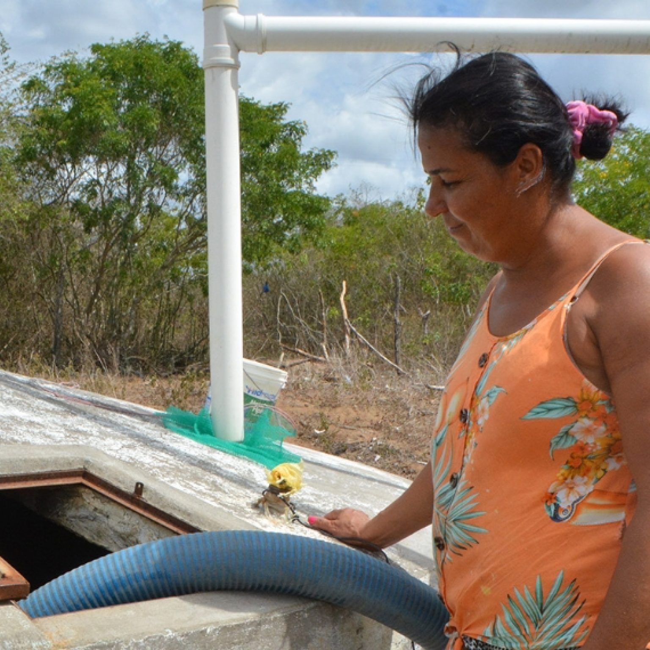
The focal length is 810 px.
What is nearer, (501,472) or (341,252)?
(501,472)

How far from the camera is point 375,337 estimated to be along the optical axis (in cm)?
1207

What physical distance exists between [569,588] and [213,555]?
87 centimetres

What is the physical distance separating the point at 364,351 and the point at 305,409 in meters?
3.04

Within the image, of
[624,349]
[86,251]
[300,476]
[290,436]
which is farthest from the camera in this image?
[86,251]

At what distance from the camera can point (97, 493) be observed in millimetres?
2680

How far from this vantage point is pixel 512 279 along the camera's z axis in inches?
59.6

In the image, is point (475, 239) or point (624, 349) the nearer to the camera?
point (624, 349)

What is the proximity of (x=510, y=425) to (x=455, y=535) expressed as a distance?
0.86 ft

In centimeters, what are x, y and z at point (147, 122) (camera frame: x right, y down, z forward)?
(-225, -257, 1031)

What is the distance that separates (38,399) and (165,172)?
6829 mm

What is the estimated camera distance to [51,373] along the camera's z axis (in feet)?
31.6

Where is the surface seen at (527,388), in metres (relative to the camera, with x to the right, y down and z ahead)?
(0.33, 0.10, 1.32)

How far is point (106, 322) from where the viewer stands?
11609 mm

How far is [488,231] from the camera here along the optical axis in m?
1.44

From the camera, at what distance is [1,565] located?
1.85 metres

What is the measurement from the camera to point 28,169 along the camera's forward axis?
1092cm

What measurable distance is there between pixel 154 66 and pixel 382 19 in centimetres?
766

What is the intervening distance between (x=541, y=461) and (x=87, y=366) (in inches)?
393

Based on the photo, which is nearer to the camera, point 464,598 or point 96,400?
point 464,598

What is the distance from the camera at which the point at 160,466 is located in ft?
10.3

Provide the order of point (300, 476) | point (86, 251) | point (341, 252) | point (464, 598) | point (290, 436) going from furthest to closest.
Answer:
point (341, 252), point (86, 251), point (290, 436), point (300, 476), point (464, 598)

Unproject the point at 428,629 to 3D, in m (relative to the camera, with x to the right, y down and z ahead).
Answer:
(0.24, 0.71, 1.89)
